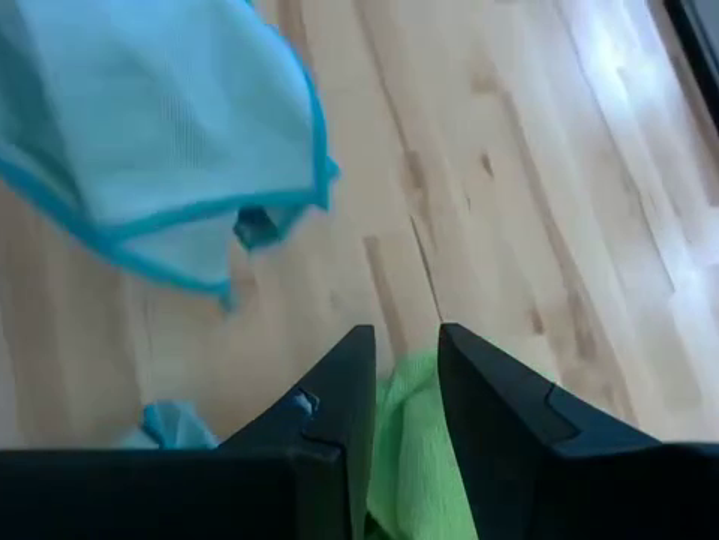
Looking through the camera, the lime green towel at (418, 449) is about 23 cm away.
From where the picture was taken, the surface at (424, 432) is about 24 cm away.
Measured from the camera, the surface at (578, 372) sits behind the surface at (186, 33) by 21 cm.
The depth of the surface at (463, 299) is 39 cm.
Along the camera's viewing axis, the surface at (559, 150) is 45 cm out.
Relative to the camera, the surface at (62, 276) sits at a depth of 34 cm.
